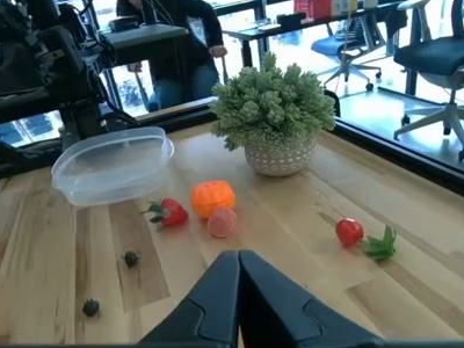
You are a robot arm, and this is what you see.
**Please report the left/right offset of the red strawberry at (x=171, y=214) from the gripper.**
5.2 centimeters left

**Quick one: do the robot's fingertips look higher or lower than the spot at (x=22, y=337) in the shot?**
higher

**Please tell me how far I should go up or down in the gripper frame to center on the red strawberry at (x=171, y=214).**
11.3 centimeters down

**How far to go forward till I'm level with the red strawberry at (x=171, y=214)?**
31.5 centimeters

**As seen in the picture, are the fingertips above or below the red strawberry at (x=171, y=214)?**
below

